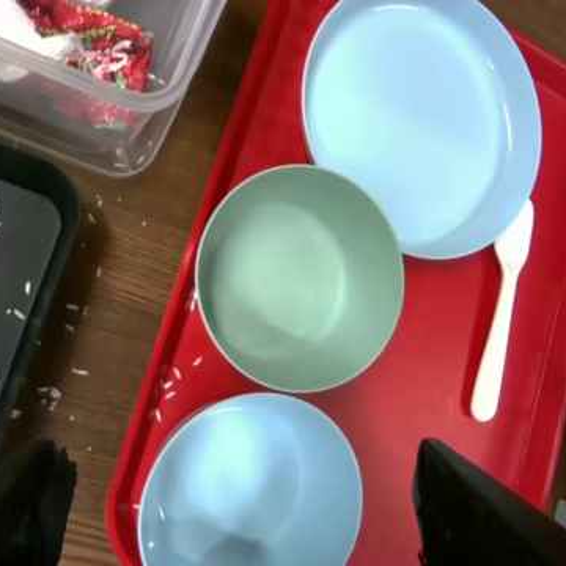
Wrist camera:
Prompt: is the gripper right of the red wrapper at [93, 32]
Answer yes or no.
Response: Yes.

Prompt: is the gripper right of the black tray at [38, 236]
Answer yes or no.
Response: Yes.

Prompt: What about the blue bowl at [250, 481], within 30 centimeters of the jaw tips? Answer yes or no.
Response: Yes.

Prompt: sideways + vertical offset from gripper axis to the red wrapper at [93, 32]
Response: 7.6 centimeters to the left / 7.4 centimeters up.

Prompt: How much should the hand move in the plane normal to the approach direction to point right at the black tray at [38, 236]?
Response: 10.8 centimeters to the left / 2.4 centimeters down.

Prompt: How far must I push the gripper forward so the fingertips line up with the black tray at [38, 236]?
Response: About 18.3 centimeters.

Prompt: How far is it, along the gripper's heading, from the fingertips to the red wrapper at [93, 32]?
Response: About 21.8 centimeters.

